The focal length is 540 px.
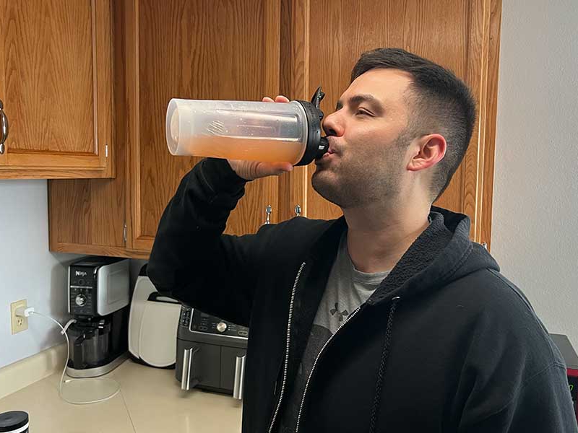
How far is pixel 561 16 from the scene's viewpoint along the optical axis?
164cm

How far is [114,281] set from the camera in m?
2.09

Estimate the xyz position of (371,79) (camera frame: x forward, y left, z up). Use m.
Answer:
(1.03, -0.16, 0.26)

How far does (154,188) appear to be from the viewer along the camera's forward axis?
1.86m

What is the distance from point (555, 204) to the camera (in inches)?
66.6

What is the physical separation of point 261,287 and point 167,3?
43.8 inches

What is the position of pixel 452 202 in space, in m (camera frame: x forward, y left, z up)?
(1.58, -0.48, 0.04)

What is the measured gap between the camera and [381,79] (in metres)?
1.02

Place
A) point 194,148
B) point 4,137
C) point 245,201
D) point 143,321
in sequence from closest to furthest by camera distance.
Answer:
point 194,148 → point 4,137 → point 245,201 → point 143,321

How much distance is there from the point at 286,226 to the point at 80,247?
1.07 m

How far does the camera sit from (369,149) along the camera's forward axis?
960mm

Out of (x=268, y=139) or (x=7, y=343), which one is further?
(x=7, y=343)

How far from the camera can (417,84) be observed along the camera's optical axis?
39.6 inches

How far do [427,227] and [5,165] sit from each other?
1.14 meters

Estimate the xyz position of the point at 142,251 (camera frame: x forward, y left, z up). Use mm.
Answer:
(1895, 512, -123)

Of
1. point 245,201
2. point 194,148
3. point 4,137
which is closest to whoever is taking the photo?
point 194,148

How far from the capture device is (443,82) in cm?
103

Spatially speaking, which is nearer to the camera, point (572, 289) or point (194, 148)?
point (194, 148)

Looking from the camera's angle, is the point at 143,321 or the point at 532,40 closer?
the point at 532,40

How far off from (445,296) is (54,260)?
1655mm

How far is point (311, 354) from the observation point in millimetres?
1014

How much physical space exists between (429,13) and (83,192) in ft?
4.37

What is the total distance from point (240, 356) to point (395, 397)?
1048 mm
